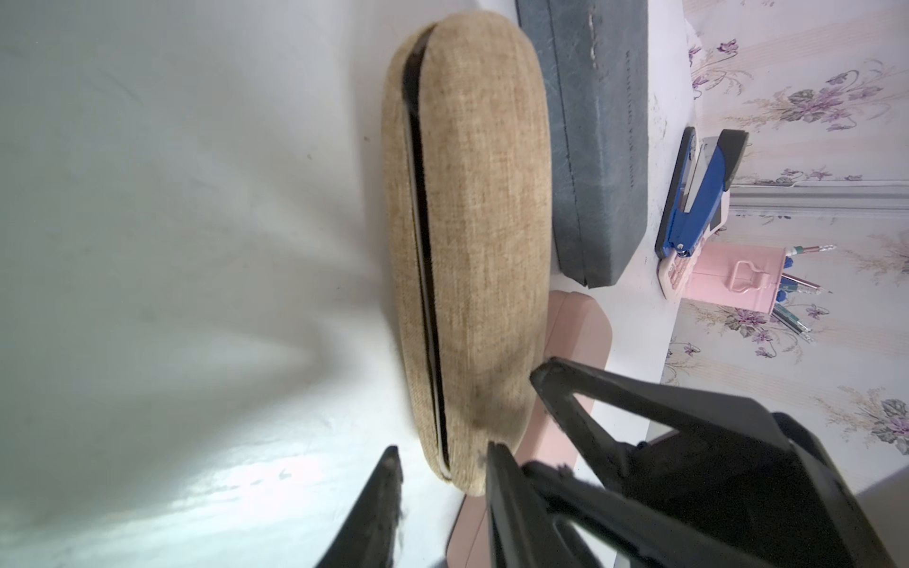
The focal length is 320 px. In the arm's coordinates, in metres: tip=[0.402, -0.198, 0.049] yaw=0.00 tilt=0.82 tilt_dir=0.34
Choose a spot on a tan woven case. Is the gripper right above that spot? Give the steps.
Tan woven case: pixel (484, 121)
Where the gripper would land: (377, 403)
Error right in the picture ~ 0.008 m
Error up in the picture ~ 0.089 m
Picture right, in the arm's axes = (cos(yaw), sin(yaw)) = (cos(0.00), sin(0.00)) = (1.000, 0.000)
Picture up, in the arm's axes = (-sin(yaw), cos(yaw)) = (0.000, 1.000)
Move = error right * picture right + error up * picture up = 0.008 * (1.000, 0.000) + 0.089 * (0.000, 1.000) = (0.008, 0.089) m
Goal = tip + move = (0.402, -0.198) + (0.008, 0.089) = (0.410, -0.109) m
Length of the move = sqrt(0.008**2 + 0.089**2) = 0.089 m
Lined up (within 0.02 m)? 0.089 >= 0.02, so no
